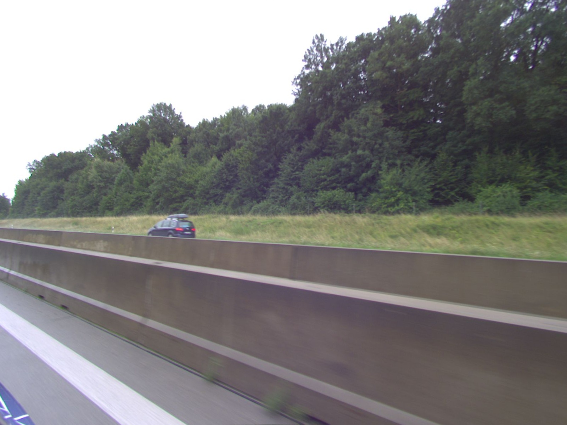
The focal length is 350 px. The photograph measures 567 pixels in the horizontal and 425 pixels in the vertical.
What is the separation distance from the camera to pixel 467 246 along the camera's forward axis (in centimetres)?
2268

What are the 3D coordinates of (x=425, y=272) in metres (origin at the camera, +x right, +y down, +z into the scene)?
(1.95, 0.80, 4.94)

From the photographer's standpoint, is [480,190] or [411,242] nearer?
[411,242]

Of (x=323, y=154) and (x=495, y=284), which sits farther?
(x=323, y=154)

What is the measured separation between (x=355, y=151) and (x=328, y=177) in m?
5.14

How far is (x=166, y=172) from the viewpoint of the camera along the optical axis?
65.8 m

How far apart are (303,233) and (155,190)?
42675 millimetres

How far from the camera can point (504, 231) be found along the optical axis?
23.0 meters

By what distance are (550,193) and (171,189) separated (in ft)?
185

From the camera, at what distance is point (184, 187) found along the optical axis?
209 feet

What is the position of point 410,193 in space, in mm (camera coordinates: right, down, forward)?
(13809, -2033, 39056)

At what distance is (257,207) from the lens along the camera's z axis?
53.2 metres

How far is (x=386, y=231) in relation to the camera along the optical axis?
1093 inches

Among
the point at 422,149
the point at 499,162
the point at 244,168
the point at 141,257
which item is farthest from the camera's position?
the point at 244,168

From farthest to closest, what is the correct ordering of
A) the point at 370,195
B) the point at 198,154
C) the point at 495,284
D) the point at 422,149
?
the point at 198,154, the point at 370,195, the point at 422,149, the point at 495,284

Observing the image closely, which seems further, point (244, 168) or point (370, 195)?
point (244, 168)

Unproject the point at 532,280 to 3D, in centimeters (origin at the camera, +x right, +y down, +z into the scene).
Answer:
(287, 77, 418)

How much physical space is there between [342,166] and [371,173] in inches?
214

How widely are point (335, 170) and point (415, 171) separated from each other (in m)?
11.0

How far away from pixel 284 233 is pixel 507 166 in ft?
80.5

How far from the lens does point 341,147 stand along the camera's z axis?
4647 centimetres

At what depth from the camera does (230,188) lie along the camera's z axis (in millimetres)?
59946

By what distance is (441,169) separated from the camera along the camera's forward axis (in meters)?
41.0
